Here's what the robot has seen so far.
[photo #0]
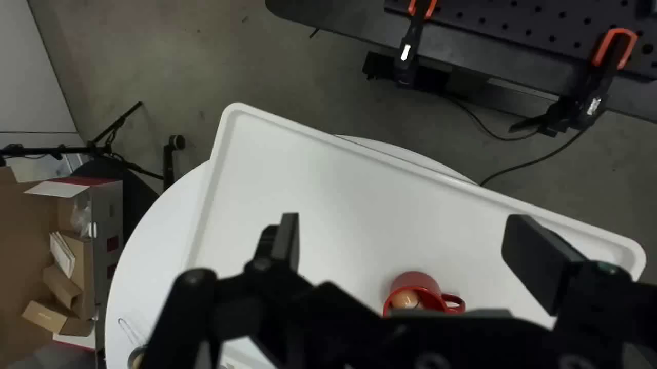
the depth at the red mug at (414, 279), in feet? 1.9 feet.
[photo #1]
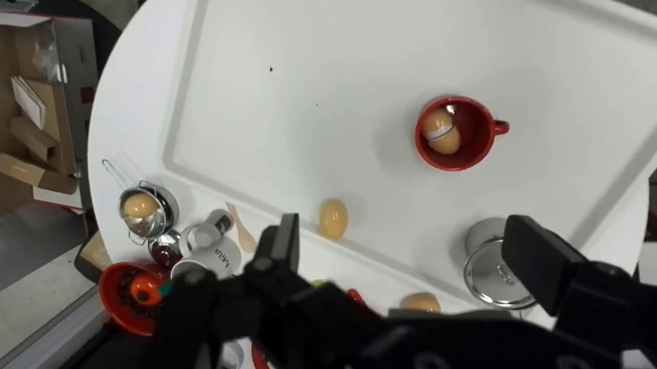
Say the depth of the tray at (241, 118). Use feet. 1.9 feet.
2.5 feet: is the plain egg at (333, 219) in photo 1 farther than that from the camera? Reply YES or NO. NO.
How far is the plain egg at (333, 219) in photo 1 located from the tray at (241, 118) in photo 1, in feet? 0.7 feet.
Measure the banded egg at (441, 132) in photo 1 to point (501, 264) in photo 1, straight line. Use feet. 0.6 feet.
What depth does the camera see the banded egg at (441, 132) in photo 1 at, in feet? 1.6 feet.
